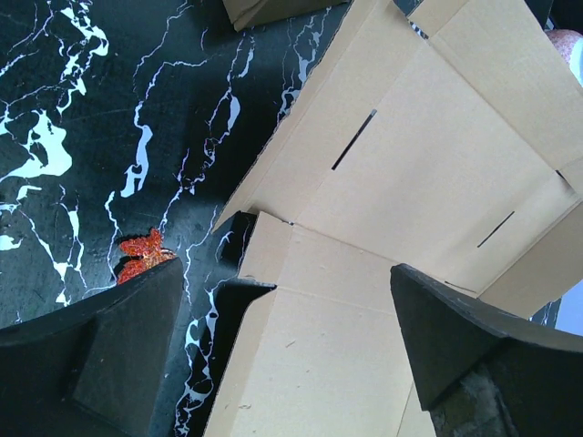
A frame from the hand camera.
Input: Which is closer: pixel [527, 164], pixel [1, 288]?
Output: pixel [1, 288]
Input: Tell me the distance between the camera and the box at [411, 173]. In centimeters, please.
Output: 33.7
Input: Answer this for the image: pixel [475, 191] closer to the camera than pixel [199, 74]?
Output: Nope.
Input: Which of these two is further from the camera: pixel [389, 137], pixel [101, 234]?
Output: pixel [389, 137]
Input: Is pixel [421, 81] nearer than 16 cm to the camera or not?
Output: Nope.
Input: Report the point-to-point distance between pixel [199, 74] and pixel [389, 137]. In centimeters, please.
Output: 16.2
